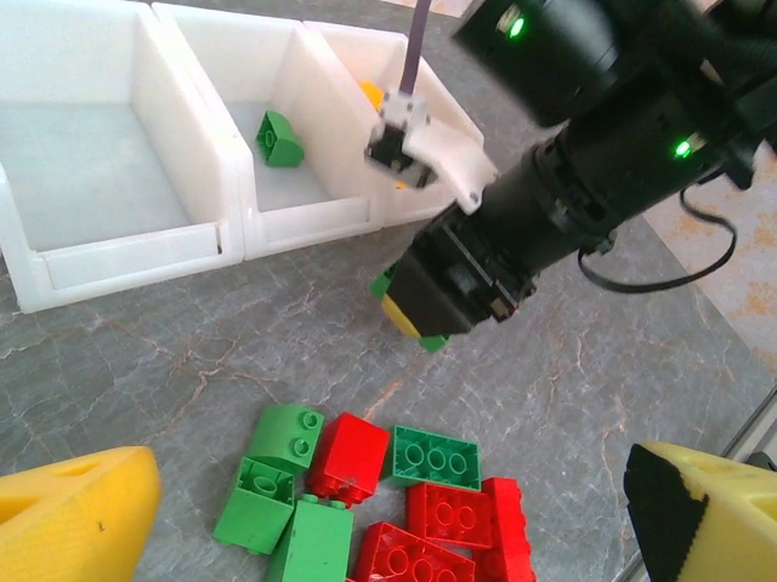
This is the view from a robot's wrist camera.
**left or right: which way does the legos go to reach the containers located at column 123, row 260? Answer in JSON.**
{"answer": "left"}

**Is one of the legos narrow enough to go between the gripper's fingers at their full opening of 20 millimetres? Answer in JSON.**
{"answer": false}

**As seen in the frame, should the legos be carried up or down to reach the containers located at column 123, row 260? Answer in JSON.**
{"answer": "up"}

